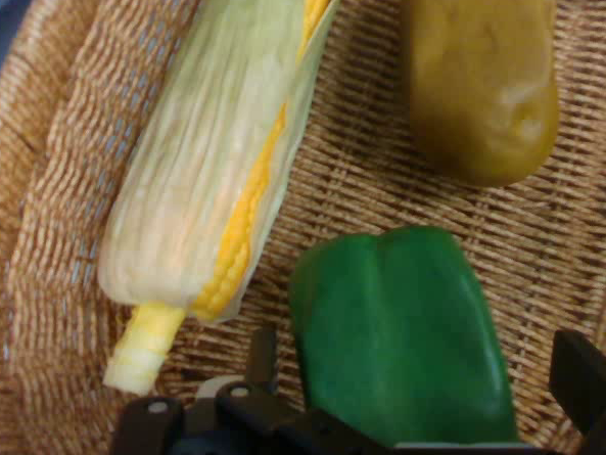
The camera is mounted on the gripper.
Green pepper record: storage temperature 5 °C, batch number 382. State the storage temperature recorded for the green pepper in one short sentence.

The green pepper's recorded storage temperature is 5 °C.

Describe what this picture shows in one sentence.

An ear of corn in its husk, a green bell pepper and a brownish, potato-like item lie in a woven basket, with dark gripper parts at the bottom edge.

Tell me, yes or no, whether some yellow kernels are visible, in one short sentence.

Yes, some yellow kernels are visible.

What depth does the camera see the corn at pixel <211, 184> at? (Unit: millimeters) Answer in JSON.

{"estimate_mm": 210}

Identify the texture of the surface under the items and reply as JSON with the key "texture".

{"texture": "woven"}

